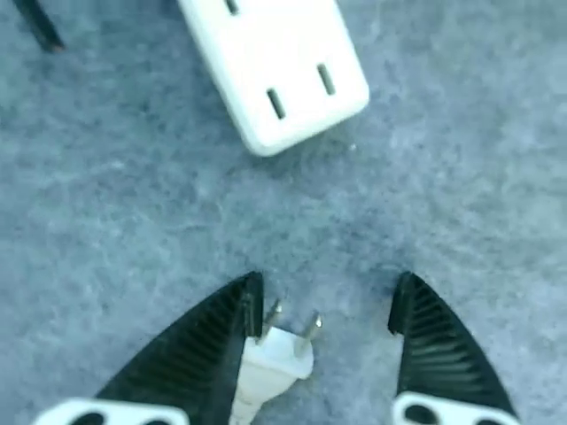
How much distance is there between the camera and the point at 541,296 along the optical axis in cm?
12.2

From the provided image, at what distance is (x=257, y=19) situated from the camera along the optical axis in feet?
0.265

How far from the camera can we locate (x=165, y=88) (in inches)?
4.18

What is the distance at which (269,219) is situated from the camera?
0.384 feet

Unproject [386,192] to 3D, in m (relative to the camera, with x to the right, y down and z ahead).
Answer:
(0.027, -0.006, 0.114)

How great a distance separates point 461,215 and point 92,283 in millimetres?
113

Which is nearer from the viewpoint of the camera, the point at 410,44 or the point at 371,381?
the point at 410,44

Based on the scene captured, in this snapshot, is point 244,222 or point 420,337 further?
point 244,222

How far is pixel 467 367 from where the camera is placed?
0.087 meters

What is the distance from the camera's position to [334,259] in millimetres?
120

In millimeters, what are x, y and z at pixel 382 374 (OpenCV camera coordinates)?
(29, 53, 131)

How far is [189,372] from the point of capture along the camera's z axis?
8.6cm

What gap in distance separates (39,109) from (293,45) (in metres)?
0.074

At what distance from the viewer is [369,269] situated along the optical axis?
0.397 ft

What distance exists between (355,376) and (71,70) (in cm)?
12.4

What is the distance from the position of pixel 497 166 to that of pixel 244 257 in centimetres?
7.6

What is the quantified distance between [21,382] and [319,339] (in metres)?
0.102

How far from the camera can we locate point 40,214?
11.8 cm

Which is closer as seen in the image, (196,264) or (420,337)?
(420,337)

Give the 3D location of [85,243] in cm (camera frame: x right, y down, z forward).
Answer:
(-6.2, 0.9, 12.0)
